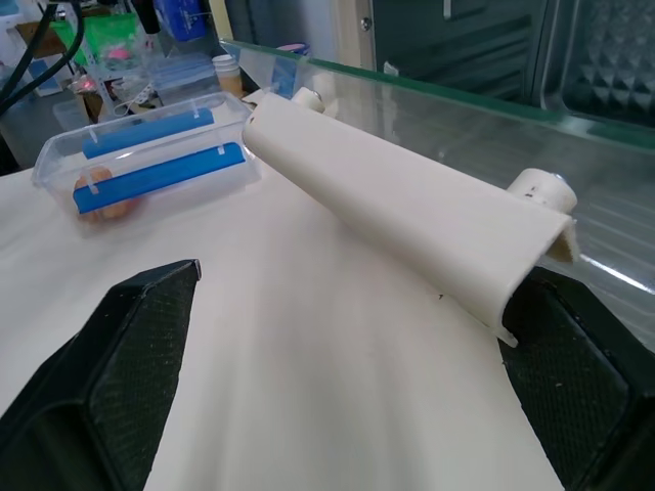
Question: The spot at (420, 343) is less than 9 centimetres from camera, true? Answer yes or no.
Answer: no

Question: Seen from the camera, which is farther off, the spot at (220, 444) or the spot at (46, 232)?
Answer: the spot at (46, 232)

Question: Checking: how far is the spot at (551, 60) from my camera right now? Report lengths in centimetres. Say it as you would aloud.
Answer: thirty-three centimetres

